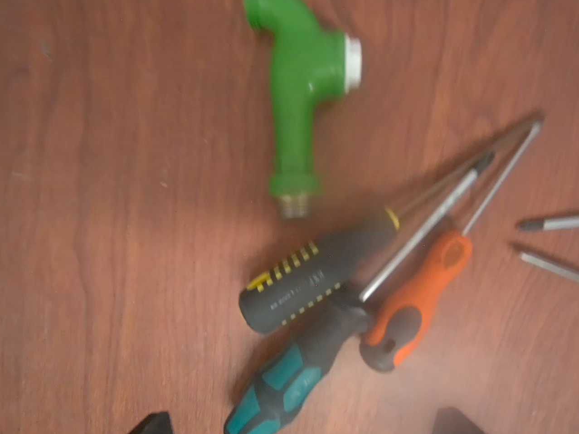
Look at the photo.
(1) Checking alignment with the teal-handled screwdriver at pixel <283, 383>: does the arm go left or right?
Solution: With respect to the fingers, the teal-handled screwdriver at pixel <283, 383> is located on the left.
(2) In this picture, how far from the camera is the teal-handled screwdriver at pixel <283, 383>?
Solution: Along the camera's viewing axis, the teal-handled screwdriver at pixel <283, 383> is 6.4 inches out.
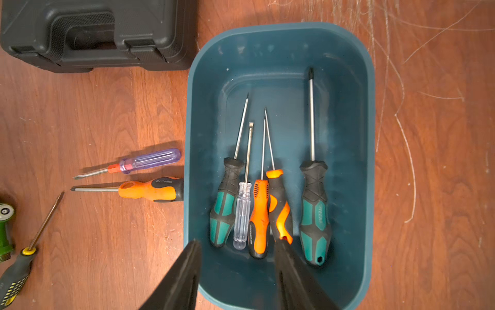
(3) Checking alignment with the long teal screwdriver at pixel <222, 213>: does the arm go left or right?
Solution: With respect to the fingers, the long teal screwdriver at pixel <222, 213> is located on the left.
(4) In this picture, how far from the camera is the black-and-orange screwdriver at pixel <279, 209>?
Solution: Along the camera's viewing axis, the black-and-orange screwdriver at pixel <279, 209> is 7.6 inches out.
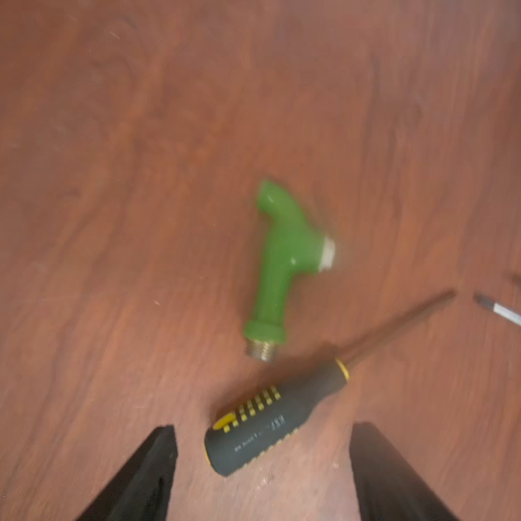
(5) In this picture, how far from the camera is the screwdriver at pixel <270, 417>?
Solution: Along the camera's viewing axis, the screwdriver at pixel <270, 417> is 6.6 inches out.
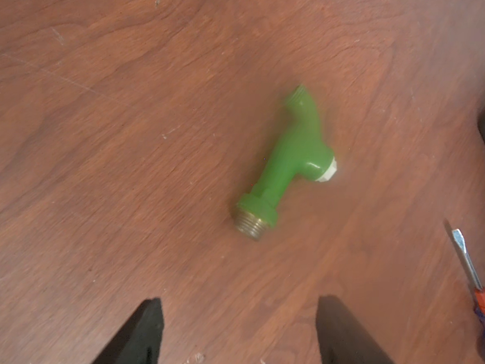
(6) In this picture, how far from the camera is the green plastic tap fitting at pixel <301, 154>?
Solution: Along the camera's viewing axis, the green plastic tap fitting at pixel <301, 154> is 7.3 inches out.
